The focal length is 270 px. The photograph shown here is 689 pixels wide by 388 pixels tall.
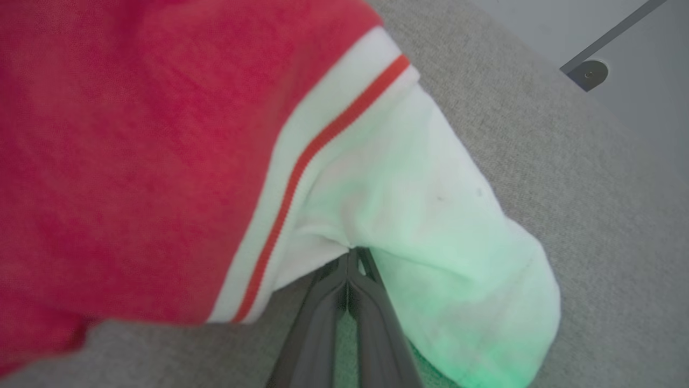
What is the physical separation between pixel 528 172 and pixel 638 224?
0.307 feet

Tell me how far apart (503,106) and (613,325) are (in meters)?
0.13

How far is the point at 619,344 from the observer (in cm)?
12.9

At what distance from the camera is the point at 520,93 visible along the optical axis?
15.3 centimetres

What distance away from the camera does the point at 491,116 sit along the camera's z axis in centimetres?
14.0

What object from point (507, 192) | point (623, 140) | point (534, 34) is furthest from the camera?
point (534, 34)

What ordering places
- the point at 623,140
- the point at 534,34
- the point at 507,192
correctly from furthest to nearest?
the point at 534,34
the point at 623,140
the point at 507,192

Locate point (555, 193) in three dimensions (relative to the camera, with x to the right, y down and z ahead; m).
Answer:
(0.114, 0.000, 0.139)

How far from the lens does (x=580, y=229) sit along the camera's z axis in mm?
139

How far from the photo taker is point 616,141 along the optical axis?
0.17 m

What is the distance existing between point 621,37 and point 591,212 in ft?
1.12

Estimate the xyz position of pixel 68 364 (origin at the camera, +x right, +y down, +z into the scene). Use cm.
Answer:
(-8.0, 5.0, 7.4)

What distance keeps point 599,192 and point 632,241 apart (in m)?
0.04

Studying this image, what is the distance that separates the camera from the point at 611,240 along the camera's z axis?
0.474ft

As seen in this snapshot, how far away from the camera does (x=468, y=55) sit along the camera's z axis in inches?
5.85

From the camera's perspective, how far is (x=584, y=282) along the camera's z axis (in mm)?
131

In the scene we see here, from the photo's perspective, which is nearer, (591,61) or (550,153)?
(550,153)

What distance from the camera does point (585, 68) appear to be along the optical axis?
366 millimetres

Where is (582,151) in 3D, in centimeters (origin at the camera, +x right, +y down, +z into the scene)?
(14.5, -2.6, 15.6)

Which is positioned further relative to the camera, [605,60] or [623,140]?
[605,60]

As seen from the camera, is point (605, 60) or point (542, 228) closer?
point (542, 228)
